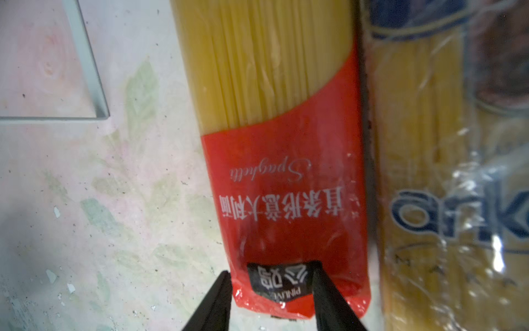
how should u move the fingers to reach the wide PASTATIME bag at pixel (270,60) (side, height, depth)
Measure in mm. 1 millimeter to the right, 91 millimeters up and 19 millimeters forward from the fingertips.
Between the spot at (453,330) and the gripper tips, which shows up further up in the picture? The gripper tips are further up in the picture.
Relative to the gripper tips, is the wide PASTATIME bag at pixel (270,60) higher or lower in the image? In the image, the wide PASTATIME bag at pixel (270,60) appears higher than the gripper tips.
